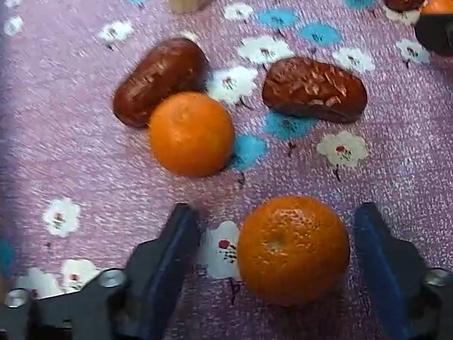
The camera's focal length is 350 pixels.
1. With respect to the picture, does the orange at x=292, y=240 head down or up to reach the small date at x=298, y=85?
up
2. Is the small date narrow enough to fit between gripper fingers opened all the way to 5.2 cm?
yes
